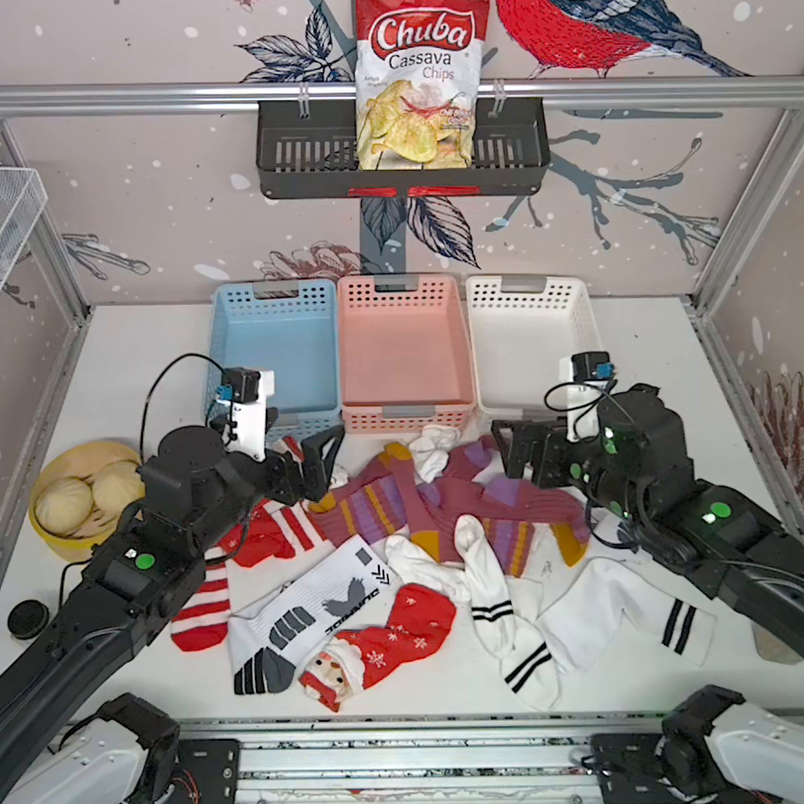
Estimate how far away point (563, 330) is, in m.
1.185
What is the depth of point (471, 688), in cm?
80.3
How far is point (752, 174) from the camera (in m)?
1.065
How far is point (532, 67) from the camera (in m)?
0.961
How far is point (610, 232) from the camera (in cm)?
119.6
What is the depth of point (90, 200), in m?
1.112
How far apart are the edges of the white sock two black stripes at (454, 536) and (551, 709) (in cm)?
22.9
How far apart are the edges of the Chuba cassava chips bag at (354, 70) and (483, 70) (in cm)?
17.1
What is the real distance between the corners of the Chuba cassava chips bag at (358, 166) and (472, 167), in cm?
15.6
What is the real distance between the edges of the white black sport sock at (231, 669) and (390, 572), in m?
0.232
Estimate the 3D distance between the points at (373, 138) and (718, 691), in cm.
76.0
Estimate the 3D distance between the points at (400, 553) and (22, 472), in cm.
63.2
